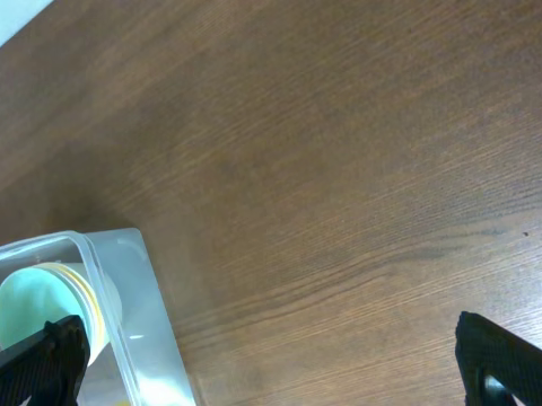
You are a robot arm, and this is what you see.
Robot: what's my move to the container located at (137,372) in my own frame, on all axes, in cm? Count left and up and forward as positive. Answer: (+11.1, -19.6, +15.4)
